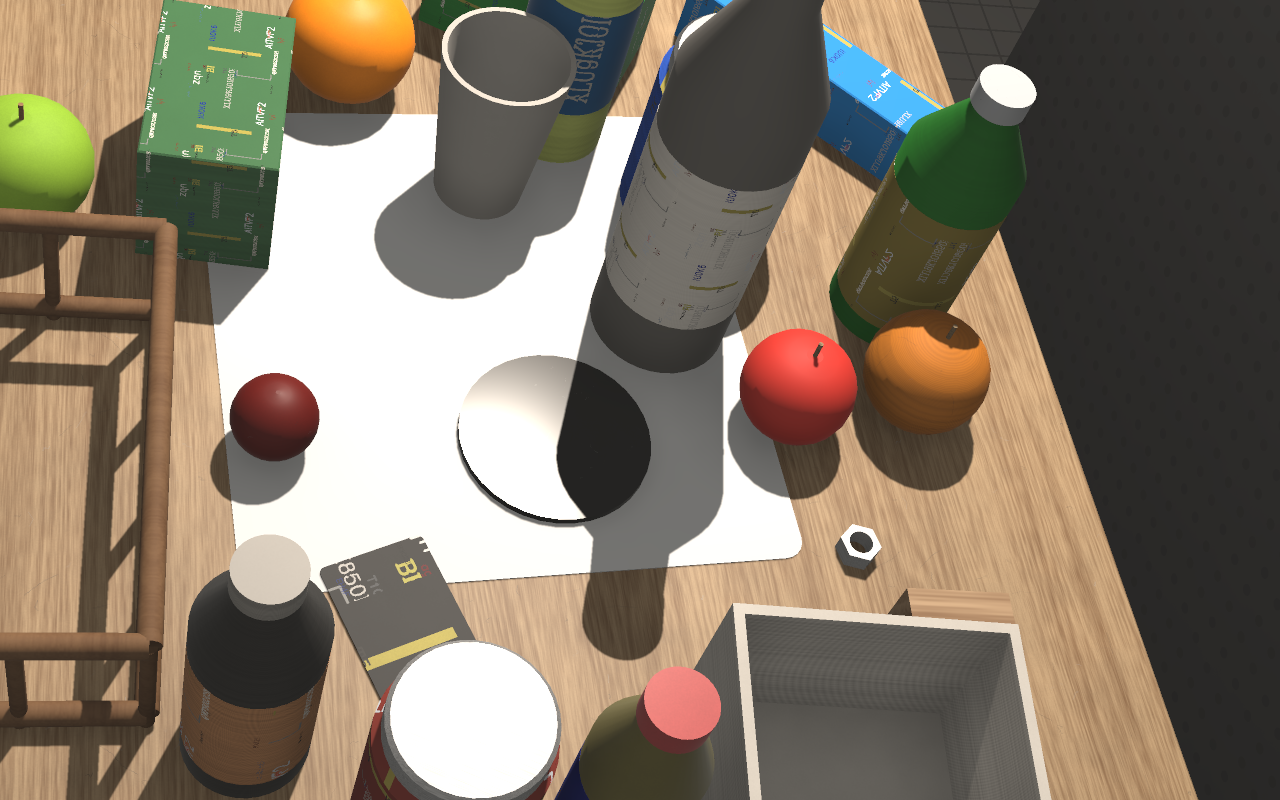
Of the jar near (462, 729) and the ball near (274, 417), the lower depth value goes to the jar.
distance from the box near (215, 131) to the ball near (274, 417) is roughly 15.1 centimeters
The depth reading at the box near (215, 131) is 87.5 centimeters.
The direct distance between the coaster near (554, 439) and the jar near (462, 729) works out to 25.7 centimeters.
